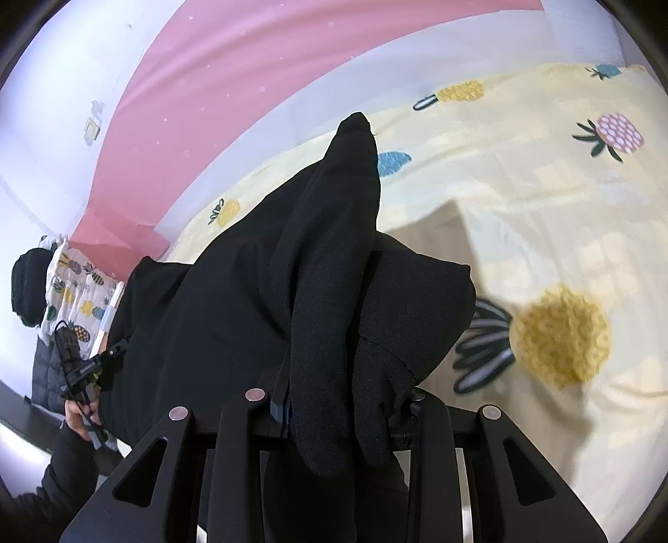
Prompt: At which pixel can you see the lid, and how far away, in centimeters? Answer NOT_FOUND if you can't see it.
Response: NOT_FOUND

Prompt: Find the bed sheet and give the pixel. Answer NOT_FOUND if you can't see it.
Response: (x=543, y=217)

